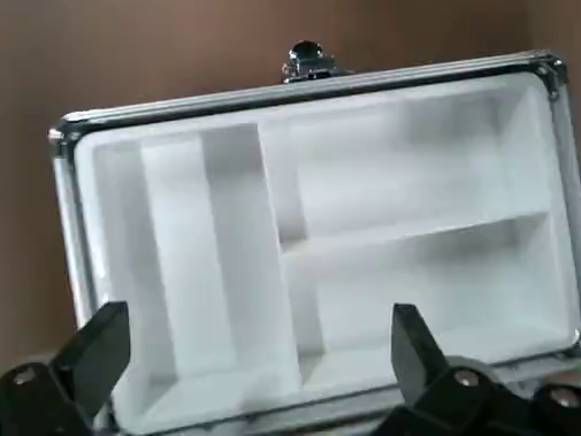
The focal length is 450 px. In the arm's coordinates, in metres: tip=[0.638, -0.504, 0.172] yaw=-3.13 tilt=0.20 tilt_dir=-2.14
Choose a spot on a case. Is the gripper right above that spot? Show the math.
Case: at (260, 223)
Going straight down, the gripper lands at: (257, 267)
Error right in the image ~ 0.002 m
Error up in the image ~ 0.023 m
Image right, in the arm's axes = (cos(yaw), sin(yaw)) = (cos(-3.13), sin(-3.13)) = (-1.000, -0.012)
Image up, in the arm's axes = (-sin(yaw), cos(yaw)) = (0.012, -1.000)
Move = error right * image right + error up * image up = 0.002 * (-1.000, -0.012) + 0.023 * (0.012, -1.000) = (-0.002, -0.023) m
New position = tip + move = (0.638, -0.504) + (-0.002, -0.023) = (0.636, -0.527) m
Length of the move = sqrt((-0.002)**2 + (-0.023)**2) = 0.023 m
Lined up (within 0.02 m)? 0.023 >= 0.02, so no
